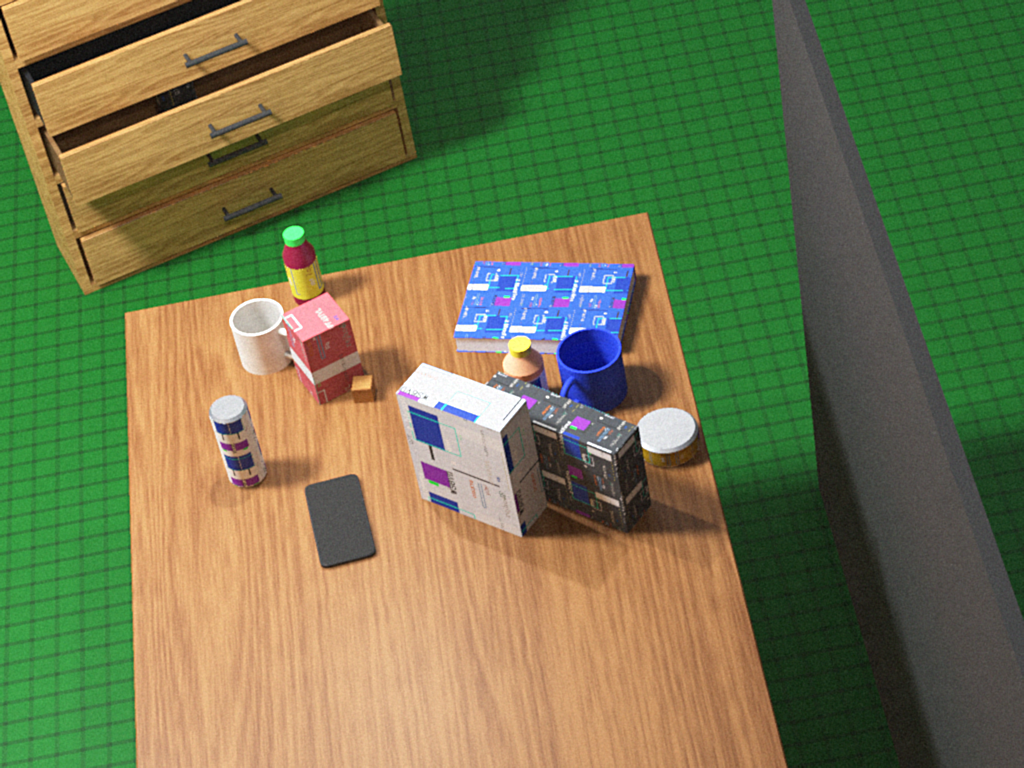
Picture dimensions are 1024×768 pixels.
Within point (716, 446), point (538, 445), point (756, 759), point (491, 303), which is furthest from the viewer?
point (716, 446)

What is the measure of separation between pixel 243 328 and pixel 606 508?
668 mm

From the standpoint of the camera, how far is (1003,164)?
4963 millimetres

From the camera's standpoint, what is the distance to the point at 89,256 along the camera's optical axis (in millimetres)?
5013

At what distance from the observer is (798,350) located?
468.8 centimetres

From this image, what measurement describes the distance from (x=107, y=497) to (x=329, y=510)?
1.150 m

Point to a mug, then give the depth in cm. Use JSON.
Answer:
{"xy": [261, 336], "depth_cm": 379.6}

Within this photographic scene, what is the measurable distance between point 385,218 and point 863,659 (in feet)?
4.711

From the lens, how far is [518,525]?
3.530 meters

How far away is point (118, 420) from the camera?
481.3 cm

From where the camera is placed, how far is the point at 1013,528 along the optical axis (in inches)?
170.11

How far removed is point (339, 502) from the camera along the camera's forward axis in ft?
11.909

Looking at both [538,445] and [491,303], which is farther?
[491,303]

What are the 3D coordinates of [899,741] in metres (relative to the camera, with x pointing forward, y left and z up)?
(3.957, -0.573, -0.529)

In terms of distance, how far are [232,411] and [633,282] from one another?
639mm

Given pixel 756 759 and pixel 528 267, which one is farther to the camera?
pixel 528 267

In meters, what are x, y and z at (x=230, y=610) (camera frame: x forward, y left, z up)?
(3.528, 0.371, -0.299)

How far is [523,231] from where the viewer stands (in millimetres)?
5025
